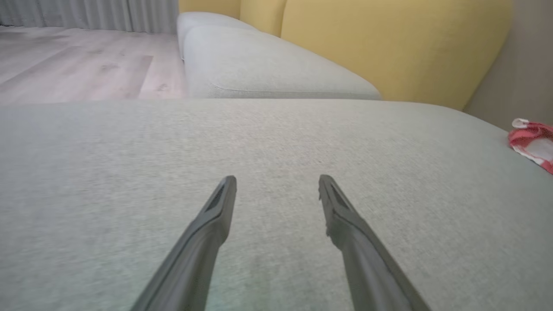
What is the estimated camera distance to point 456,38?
53.9cm

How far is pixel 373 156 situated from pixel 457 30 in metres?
0.601

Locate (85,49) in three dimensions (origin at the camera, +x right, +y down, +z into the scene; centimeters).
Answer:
(-165.0, -99.2, 172.9)

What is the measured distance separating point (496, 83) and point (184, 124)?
0.956 m

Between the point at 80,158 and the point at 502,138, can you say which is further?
the point at 502,138

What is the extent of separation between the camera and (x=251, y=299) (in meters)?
0.100

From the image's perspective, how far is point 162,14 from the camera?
2742 mm

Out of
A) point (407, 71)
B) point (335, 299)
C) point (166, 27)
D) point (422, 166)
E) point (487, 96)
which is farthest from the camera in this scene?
point (166, 27)

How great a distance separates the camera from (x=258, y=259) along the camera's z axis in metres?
0.115

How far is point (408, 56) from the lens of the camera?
62.0 cm

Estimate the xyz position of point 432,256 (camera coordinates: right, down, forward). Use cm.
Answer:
(10.1, 6.0, 13.4)

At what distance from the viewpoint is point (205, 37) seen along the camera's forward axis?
0.872 meters

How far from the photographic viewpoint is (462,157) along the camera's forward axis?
9.81 inches

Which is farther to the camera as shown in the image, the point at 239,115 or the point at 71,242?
the point at 239,115

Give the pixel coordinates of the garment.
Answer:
[534, 140]

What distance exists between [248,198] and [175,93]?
4.285 feet

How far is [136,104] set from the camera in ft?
0.834

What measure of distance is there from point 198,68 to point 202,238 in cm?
65.5
